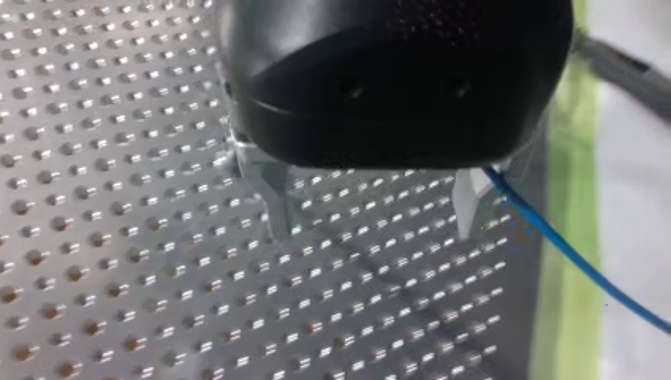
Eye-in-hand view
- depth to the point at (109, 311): 23.4 cm
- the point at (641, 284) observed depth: 37.0 cm
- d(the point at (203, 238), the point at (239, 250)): 2.1 cm
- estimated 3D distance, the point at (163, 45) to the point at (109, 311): 17.8 cm
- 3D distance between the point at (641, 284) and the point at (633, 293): 1.4 cm
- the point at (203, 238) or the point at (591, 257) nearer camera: the point at (203, 238)
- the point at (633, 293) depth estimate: 36.2 cm
